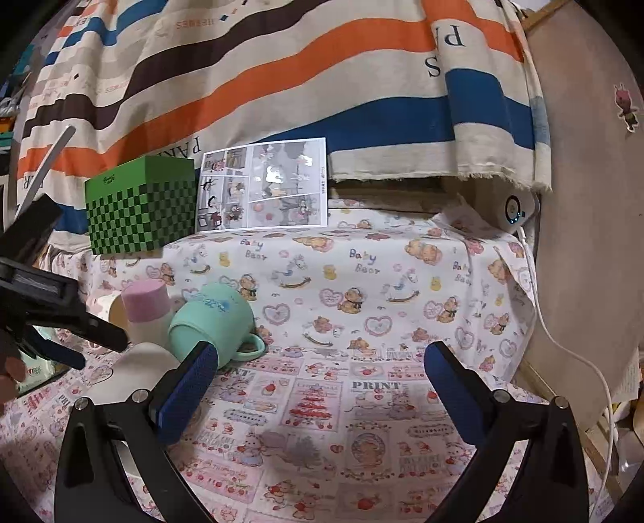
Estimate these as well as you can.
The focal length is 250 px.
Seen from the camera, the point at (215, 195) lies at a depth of 38 cm.
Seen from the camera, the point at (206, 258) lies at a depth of 30 cm.
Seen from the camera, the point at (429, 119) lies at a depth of 25 cm.
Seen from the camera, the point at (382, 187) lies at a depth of 38 cm.
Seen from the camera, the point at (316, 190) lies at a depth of 38 cm.
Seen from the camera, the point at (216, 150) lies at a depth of 39 cm.
